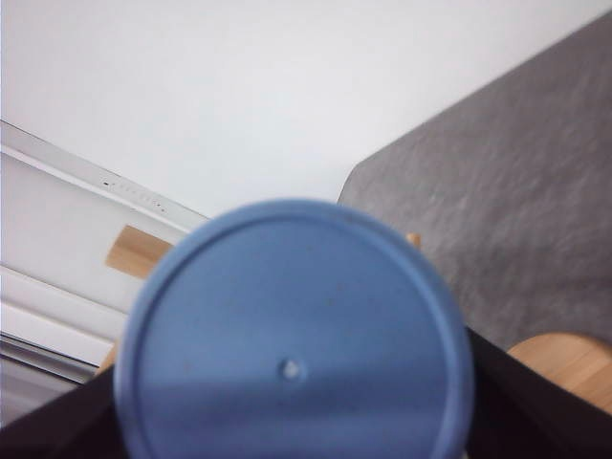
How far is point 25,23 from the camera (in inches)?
36.07

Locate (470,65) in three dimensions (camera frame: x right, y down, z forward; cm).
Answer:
(23.3, -24.2, 64.7)

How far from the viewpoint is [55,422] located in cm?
7.4

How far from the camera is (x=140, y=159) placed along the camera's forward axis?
52.82 inches

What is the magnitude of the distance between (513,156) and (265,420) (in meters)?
0.53

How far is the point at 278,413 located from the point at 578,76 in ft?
1.81

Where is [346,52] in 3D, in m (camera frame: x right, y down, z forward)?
(0.053, -0.289, 0.711)

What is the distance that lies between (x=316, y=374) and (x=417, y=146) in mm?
760

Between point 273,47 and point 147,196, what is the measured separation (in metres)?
0.88

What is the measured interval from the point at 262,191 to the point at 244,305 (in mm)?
1178

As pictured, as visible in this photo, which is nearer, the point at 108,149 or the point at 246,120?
the point at 246,120

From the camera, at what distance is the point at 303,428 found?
73 mm

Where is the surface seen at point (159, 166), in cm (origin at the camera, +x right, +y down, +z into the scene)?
(-48.0, -19.0, 134.3)

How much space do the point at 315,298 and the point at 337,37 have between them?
69.7 centimetres

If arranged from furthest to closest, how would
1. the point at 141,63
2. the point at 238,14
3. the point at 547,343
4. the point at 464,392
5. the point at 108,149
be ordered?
1. the point at 108,149
2. the point at 141,63
3. the point at 238,14
4. the point at 547,343
5. the point at 464,392

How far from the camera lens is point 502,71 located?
633mm

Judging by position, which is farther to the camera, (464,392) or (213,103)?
(213,103)

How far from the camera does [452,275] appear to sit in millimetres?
528

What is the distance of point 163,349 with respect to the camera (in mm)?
74

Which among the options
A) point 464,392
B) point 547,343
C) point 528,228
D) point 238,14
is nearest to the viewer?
point 464,392

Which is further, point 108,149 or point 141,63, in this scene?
point 108,149

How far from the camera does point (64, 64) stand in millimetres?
1013

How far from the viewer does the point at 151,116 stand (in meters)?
1.09
